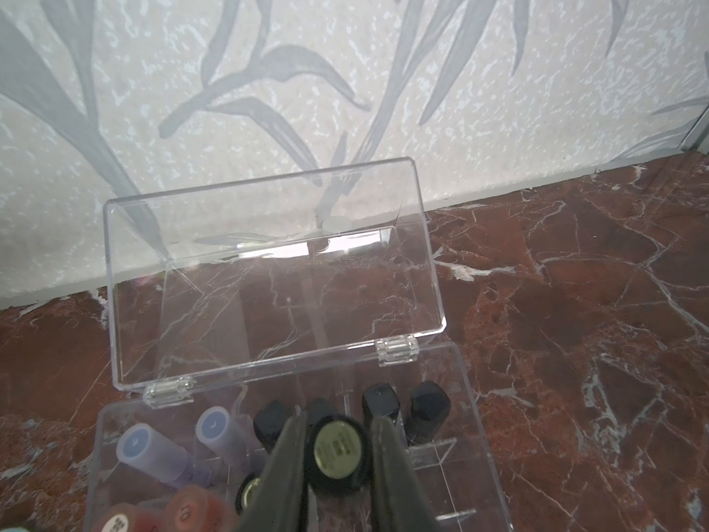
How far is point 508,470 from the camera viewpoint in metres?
0.21

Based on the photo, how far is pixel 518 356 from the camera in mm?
259

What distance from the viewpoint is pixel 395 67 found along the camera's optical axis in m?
0.31

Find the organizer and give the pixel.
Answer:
[467, 437]

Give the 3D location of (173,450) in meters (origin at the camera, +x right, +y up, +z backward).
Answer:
(-0.097, -0.092, -0.154)

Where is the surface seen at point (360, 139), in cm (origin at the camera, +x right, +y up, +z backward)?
(0.6, 13.8, -34.9)

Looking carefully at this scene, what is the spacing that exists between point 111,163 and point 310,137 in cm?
20.2

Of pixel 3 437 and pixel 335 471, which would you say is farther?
pixel 3 437

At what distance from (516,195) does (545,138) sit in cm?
9.7

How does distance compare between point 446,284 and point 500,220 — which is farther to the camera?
point 500,220

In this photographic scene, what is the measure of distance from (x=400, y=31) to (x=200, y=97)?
0.20 meters

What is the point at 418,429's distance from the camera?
0.538 ft

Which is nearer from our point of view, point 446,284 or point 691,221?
point 446,284

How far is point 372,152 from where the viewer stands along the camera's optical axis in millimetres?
363

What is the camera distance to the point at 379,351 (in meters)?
0.16

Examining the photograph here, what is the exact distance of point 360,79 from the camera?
0.31 meters

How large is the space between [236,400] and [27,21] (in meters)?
0.30

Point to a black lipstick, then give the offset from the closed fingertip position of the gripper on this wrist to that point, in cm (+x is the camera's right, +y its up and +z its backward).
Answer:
(336, 453), offset (0.0, 0.4, 1.7)

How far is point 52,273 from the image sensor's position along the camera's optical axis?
33.5 centimetres
